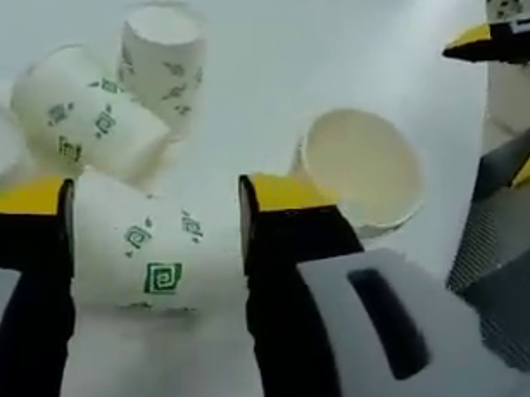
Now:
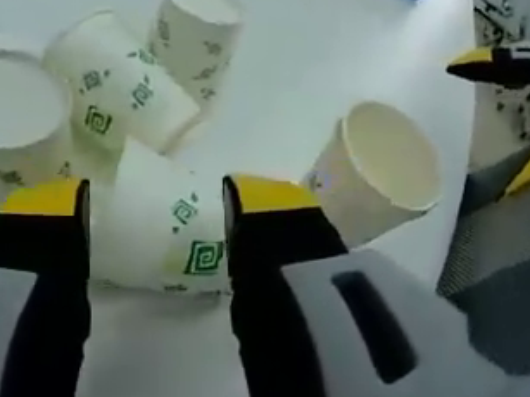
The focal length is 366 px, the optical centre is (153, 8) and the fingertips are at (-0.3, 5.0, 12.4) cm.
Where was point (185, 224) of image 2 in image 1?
[138, 248]
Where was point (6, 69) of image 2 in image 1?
out of view
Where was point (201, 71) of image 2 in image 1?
[169, 91]
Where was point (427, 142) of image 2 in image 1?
[408, 148]
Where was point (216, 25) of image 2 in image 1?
[175, 46]
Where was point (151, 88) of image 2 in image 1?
[113, 117]
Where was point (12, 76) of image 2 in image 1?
out of view
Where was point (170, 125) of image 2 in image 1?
[133, 151]
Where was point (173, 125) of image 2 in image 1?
[136, 151]
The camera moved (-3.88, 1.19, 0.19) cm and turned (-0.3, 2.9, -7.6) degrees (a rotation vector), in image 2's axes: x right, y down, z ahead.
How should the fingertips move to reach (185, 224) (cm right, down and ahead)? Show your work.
Match in image 1: (138, 248)
Lens distortion: too large to triangulate
Depth by eye ~ 12.8 cm
Right of the camera ~ 1.3 cm
Down from the camera ~ 8.7 cm
Offset = (right, down, depth) - fingertips = (1.3, 8.7, 12.8) - (-0.3, 5.0, 12.4) = (1.6, 3.7, 0.4) cm
Would the fingertips close on that exact spot? no
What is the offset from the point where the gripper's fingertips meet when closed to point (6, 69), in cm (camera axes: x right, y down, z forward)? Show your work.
Match in image 1: out of view, so can't triangulate
Depth by eye ~ 14.7 cm
Right of the camera ~ -6.3 cm
Down from the camera ~ 2.7 cm
Offset = (right, down, depth) - fingertips = (-6.3, 2.7, 14.7) - (-0.3, 5.0, 12.4) = (-6.0, -2.3, 2.3) cm
Would the fingertips close on that exact spot? no
